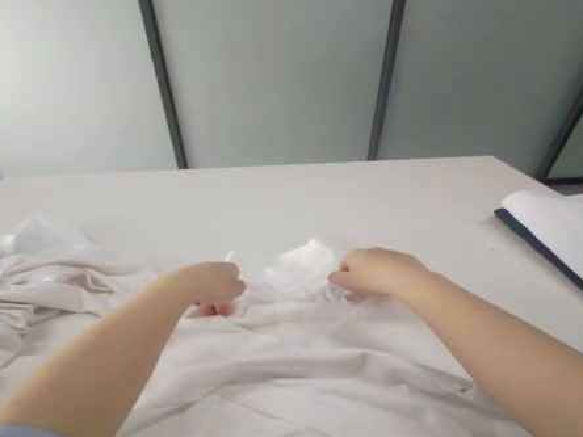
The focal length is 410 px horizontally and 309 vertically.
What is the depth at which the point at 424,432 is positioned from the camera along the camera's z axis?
33.3 centimetres

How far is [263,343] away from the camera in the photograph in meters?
0.445

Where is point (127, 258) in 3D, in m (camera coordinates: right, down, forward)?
(-0.250, 0.080, 0.603)

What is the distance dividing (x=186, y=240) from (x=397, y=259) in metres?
0.373

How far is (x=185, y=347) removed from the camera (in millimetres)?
432

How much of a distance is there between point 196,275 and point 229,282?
0.161 feet

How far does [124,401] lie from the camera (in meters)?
0.279

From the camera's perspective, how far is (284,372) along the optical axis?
382mm

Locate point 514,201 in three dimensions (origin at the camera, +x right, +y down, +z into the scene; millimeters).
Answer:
(378, -33, 731)

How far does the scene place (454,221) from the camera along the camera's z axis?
0.753 metres

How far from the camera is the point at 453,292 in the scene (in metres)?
0.371

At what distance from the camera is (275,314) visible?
473mm

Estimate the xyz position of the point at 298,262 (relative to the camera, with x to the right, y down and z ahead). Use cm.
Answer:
(0.9, 8.4, 58.0)

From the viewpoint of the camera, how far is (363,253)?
470 mm
